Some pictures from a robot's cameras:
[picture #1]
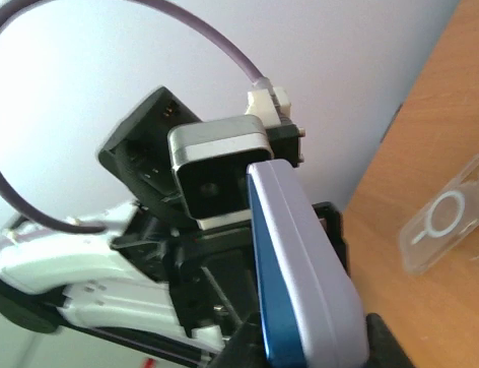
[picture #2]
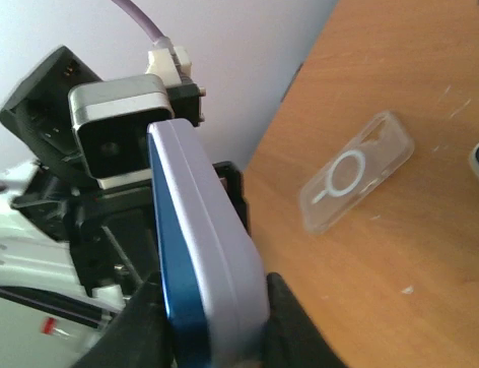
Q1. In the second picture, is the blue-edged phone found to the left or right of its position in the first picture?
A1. Left.

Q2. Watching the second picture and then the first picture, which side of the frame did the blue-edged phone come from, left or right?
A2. Left.

